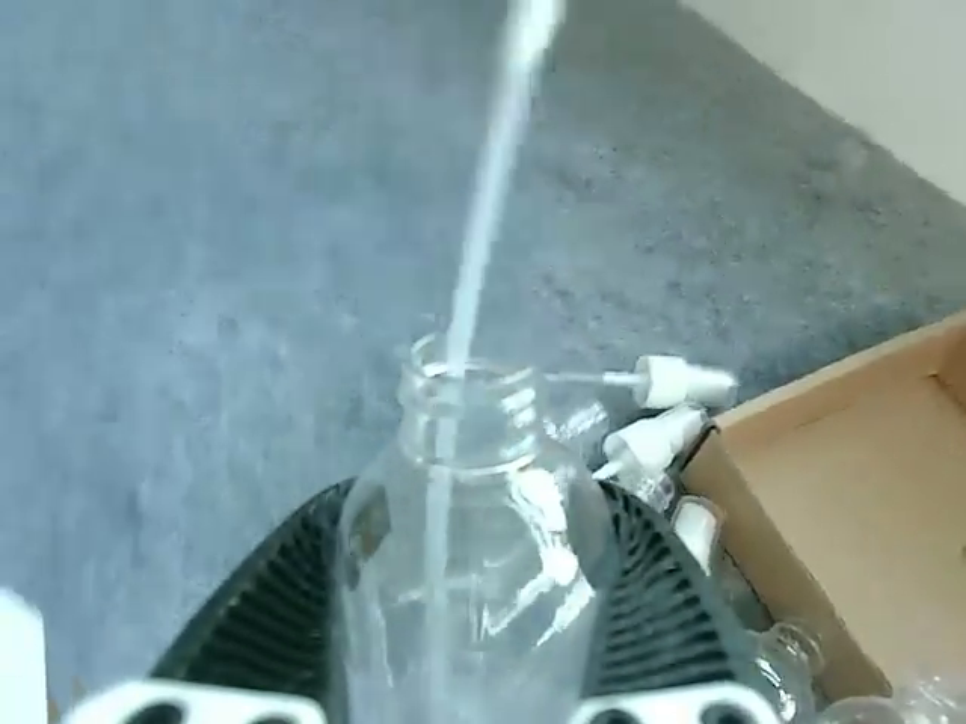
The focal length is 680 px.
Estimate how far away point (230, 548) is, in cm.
24.7
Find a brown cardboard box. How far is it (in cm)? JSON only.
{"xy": [836, 474], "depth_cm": 28.8}
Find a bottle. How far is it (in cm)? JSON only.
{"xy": [471, 626], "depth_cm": 10.0}
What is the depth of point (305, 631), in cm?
8.7
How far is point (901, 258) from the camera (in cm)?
37.4
